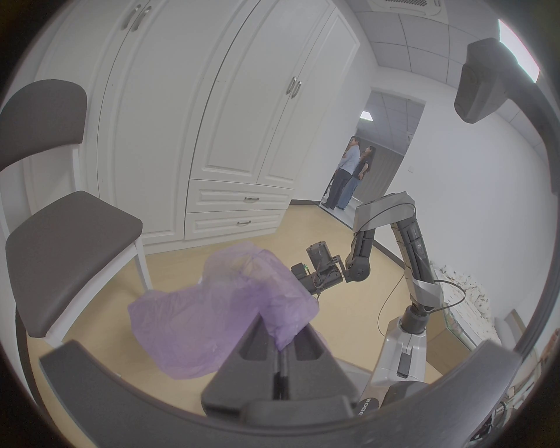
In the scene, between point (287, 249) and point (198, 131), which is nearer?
point (198, 131)

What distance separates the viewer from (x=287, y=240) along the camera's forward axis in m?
1.371

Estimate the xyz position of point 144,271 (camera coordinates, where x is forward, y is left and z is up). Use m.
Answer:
(0.362, 0.424, -0.147)

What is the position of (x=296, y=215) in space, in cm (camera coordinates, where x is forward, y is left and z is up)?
(197.6, -22.3, 11.5)

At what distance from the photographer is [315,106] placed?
0.808 metres

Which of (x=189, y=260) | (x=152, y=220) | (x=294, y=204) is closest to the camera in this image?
(x=152, y=220)

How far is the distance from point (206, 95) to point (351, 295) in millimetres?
1465

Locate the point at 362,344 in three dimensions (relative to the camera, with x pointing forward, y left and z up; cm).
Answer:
(67.1, -48.8, -70.5)

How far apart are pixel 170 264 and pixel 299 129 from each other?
1108mm

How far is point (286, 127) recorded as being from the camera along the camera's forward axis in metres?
0.792

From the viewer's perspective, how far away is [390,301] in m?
1.099

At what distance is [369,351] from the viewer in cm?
63.9

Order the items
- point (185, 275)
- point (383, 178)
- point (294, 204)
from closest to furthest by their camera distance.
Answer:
point (185, 275) → point (294, 204) → point (383, 178)

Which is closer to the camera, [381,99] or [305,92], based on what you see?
[305,92]

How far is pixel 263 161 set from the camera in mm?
843

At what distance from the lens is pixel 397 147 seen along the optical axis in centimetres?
420.9

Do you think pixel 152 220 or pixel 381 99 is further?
pixel 381 99

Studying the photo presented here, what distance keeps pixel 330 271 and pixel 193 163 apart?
0.687m

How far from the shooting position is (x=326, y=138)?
6.292 feet

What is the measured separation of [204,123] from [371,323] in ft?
4.888

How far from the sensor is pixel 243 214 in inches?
38.86

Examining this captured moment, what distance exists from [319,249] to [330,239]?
1.484m

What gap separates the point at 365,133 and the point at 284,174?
225.70 inches
